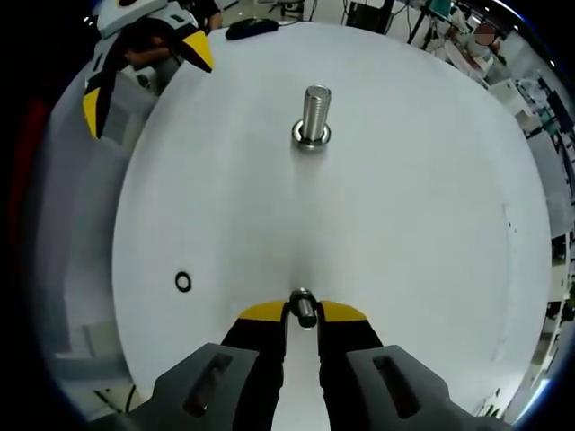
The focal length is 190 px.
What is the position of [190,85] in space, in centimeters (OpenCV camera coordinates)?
(-15.4, -20.0, 20.2)

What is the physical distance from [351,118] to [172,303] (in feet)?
0.866

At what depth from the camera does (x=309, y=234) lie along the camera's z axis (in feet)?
0.513

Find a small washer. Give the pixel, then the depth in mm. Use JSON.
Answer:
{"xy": [183, 280], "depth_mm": 145}

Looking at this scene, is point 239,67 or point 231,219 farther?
point 239,67

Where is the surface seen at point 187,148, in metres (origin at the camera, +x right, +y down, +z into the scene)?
(-0.117, -0.077, 0.175)

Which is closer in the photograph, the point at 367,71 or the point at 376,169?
the point at 376,169

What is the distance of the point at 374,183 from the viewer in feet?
0.550

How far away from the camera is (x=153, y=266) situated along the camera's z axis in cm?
14.7

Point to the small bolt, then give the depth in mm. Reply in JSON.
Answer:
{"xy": [303, 306], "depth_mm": 122}

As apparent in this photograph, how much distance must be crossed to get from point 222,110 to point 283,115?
74 mm

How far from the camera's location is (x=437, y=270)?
150mm

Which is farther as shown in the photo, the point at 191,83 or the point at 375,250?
the point at 191,83

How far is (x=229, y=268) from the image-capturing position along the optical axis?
149mm

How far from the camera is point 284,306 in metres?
0.096

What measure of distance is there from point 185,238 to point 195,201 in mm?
36

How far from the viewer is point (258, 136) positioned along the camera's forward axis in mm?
177

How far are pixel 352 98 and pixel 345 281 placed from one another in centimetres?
20.8

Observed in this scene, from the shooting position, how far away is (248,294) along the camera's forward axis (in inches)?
5.70
